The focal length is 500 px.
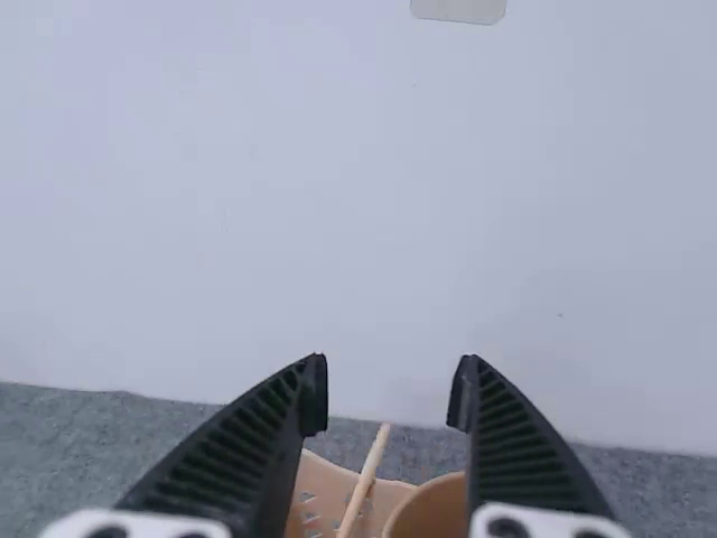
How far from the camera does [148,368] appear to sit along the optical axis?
1.645 feet

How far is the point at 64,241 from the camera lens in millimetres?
435

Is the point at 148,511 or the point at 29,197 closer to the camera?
the point at 148,511

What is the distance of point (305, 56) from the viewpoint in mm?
330

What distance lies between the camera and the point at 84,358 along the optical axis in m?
0.51

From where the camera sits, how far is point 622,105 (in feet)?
1.04

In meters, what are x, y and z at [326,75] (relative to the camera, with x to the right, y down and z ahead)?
(-0.028, -0.128, 0.334)

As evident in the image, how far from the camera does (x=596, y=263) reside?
1.234 feet

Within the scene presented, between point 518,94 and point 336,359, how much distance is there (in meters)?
0.27

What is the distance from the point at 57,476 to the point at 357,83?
382mm

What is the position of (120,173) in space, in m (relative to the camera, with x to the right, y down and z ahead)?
(-0.193, -0.075, 0.393)

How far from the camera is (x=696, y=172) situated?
332mm

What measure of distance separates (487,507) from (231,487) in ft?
0.13

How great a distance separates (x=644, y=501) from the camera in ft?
1.27

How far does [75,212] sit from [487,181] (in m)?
0.33

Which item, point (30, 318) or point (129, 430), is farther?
point (30, 318)

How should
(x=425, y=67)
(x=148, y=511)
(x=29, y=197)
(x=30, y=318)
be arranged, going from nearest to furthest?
(x=148, y=511), (x=425, y=67), (x=29, y=197), (x=30, y=318)

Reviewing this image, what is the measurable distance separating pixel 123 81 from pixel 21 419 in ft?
1.04

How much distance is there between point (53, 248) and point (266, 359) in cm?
20.8

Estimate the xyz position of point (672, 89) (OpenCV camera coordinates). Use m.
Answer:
(0.185, -0.110, 0.309)

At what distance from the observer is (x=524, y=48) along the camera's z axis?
12.18 inches

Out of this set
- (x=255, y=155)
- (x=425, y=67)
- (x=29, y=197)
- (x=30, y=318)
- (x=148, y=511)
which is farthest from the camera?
(x=30, y=318)

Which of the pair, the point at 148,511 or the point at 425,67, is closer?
the point at 148,511
